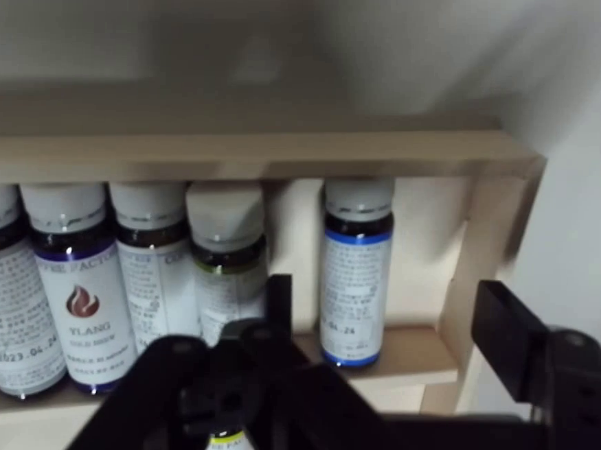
The blue-banded bottle measures 2.3 cm across.
The direct distance between the wooden tray at (443, 147) and the blue-banded bottle at (357, 289) works out to 5.2 cm.
